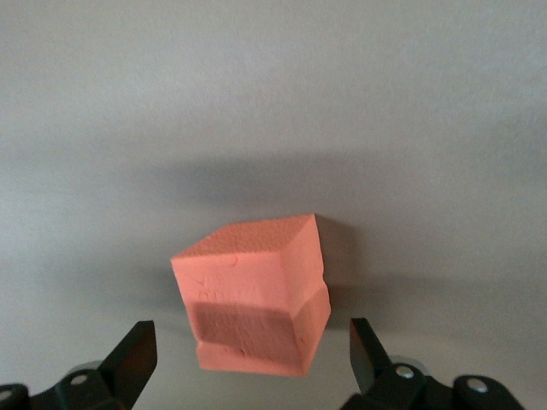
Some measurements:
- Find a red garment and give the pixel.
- Not found.
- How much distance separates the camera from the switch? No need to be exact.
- Not in this picture.
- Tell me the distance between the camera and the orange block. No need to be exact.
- 14 cm.
